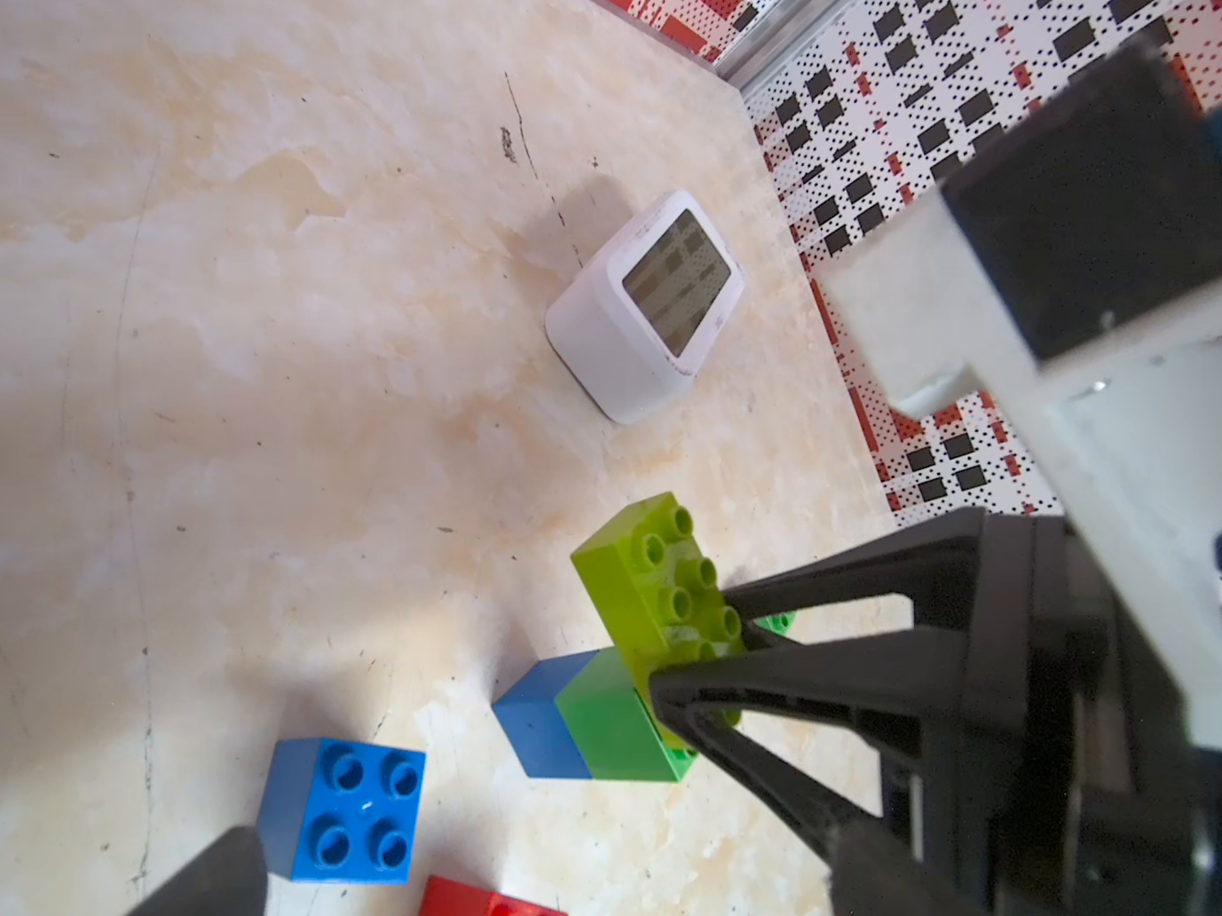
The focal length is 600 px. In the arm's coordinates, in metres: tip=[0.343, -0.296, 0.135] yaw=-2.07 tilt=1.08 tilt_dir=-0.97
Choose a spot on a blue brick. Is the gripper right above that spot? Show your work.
Blue brick: at (532, 722)
Where the gripper would land: (345, 845)
Gap right in the picture: about 0.076 m
Gap up in the picture: about 0.036 m
Picture right, in the arm's axes = (cos(yaw), sin(yaw)) = (cos(-2.07), sin(-2.07)) = (-0.479, -0.878)
Picture up, in the arm's axes = (-sin(yaw), cos(yaw)) = (0.878, -0.479)
Move = gap right * picture right + gap up * picture up = 0.076 * (-0.479, -0.878) + 0.036 * (0.878, -0.479) = (-0.005, -0.084) m
New position = tip + move = (0.343, -0.296) + (-0.005, -0.084) = (0.338, -0.380) m
Distance to move = sqrt((-0.005)^2 + (-0.084)^2) = 0.084 m
Lined up (within 0.02 m)? 0.084 >= 0.02, so no
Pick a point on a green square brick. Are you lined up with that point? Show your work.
Green square brick: at (614, 736)
Where the gripper would land: (345, 845)
Gap right in the picture: about 0.079 m
Gap up in the picture: about 0.028 m
Picture right, in the arm's axes = (cos(yaw), sin(yaw)) = (cos(-2.07), sin(-2.07)) = (-0.479, -0.878)
Picture up, in the arm's axes = (-sin(yaw), cos(yaw)) = (0.878, -0.479)
Move = gap right * picture right + gap up * picture up = 0.079 * (-0.479, -0.878) + 0.028 * (0.878, -0.479) = (-0.013, -0.083) m
New position = tip + move = (0.343, -0.296) + (-0.013, -0.083) = (0.330, -0.379) m
Distance to move = sqrt((-0.013)^2 + (-0.083)^2) = 0.084 m
Lined up (within 0.02 m)? 0.084 >= 0.02, so no
